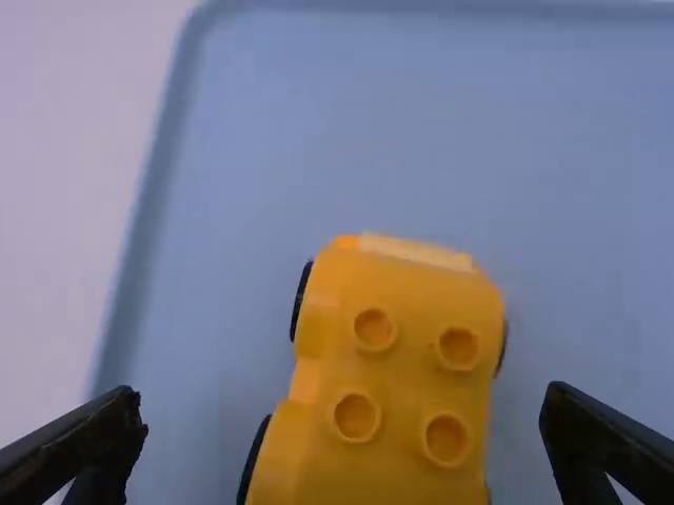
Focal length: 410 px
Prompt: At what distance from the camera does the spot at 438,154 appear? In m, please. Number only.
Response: 0.18

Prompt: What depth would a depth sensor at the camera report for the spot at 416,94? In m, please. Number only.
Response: 0.19

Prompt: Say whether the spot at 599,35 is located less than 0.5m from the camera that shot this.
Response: yes

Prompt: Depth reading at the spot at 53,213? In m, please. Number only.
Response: 0.17

